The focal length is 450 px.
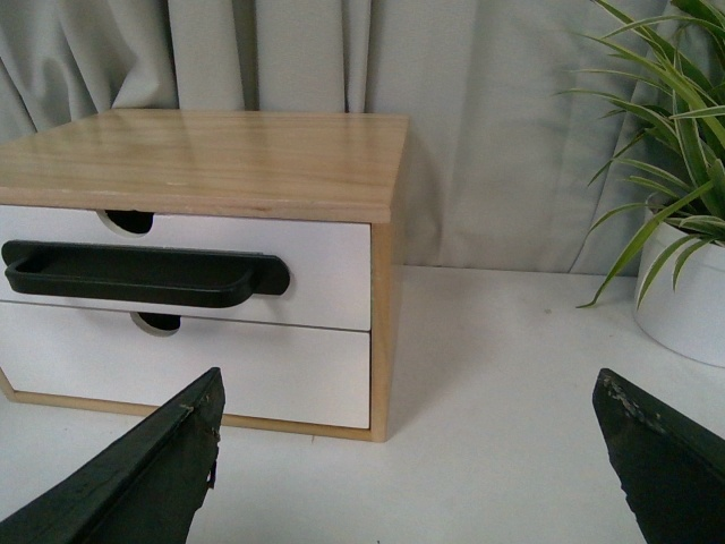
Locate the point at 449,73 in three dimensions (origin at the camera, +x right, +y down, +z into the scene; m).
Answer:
(0.091, -0.217, 0.476)

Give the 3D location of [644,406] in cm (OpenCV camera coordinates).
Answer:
(5.2, 2.4, 8.3)

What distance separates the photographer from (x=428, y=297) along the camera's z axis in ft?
1.854

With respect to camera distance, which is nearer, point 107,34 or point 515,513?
point 515,513

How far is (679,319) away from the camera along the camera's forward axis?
452 millimetres

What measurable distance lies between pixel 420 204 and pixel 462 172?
0.064 metres

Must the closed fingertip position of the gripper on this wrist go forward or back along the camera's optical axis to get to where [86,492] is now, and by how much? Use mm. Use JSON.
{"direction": "back", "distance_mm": 35}

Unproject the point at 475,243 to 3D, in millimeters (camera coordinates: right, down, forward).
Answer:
(148, -45, 598)

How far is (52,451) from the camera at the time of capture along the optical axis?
365 millimetres

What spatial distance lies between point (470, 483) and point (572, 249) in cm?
36.3

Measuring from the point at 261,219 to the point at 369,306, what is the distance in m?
0.089

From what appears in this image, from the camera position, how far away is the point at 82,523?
60mm

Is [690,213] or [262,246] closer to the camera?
[262,246]

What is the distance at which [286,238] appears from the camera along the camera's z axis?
0.918 feet

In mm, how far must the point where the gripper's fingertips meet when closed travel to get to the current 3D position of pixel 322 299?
203

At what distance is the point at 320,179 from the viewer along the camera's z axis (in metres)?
0.301

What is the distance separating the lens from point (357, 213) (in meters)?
0.266

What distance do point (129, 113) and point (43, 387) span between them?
304mm

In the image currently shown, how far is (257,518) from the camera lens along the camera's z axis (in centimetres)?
31.8

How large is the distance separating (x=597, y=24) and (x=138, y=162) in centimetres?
45.3

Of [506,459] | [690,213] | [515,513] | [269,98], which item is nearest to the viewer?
[515,513]

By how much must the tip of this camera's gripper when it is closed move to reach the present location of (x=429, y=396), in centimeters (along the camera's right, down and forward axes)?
(5.4, 8.8, 32.1)

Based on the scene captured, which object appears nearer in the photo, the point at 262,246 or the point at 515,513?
the point at 262,246

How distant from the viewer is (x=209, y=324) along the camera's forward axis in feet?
1.069

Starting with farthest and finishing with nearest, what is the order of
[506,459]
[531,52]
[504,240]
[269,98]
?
[504,240], [269,98], [531,52], [506,459]

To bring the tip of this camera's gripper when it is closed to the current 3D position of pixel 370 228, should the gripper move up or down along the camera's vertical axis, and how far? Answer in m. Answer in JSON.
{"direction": "up", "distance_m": 0.052}

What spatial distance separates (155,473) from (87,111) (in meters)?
0.583
